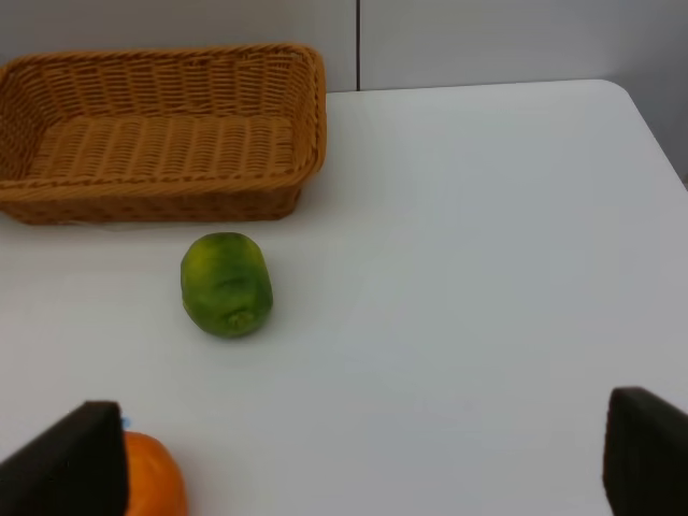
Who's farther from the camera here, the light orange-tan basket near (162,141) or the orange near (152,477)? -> It's the light orange-tan basket.
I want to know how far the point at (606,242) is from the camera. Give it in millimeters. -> Somewhere near 506 mm.
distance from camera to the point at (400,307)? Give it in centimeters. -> About 47 cm from the camera.
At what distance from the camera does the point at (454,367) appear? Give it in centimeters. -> It's roughly 43 cm from the lens.
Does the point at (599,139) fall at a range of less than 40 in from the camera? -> yes
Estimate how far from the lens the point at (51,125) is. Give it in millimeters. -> Roughly 618 mm from the viewpoint.
